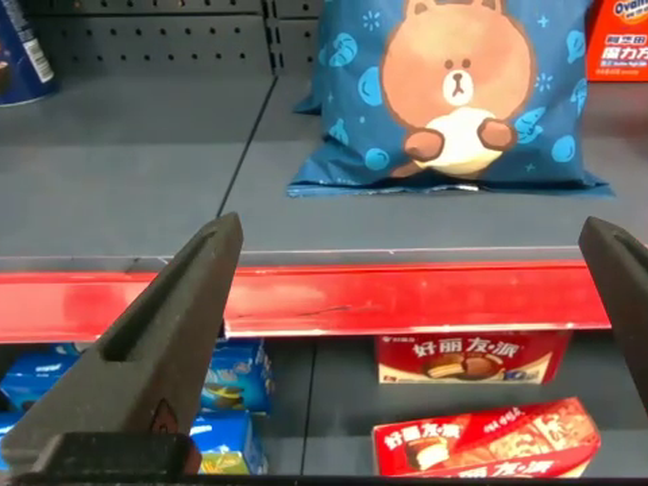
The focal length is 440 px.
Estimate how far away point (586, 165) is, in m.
0.32
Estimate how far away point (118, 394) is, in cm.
6.9
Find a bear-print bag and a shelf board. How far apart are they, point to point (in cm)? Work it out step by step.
Bear-print bag: pixel (452, 88), depth ~ 24.9 cm
Shelf board: pixel (355, 404), depth ~ 61.2 cm
Difference in the image plane ~ 32.2 cm
Depth difference = 61.2 - 24.9 = 36.3 cm
Straight-line distance = sqrt(difference in the image plane**2 + depth difference**2) = sqrt(32.2**2 + 36.3**2) = 48.5 cm
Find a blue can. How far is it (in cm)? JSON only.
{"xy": [2, 62], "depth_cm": 38.8}
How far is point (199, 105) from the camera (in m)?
0.41
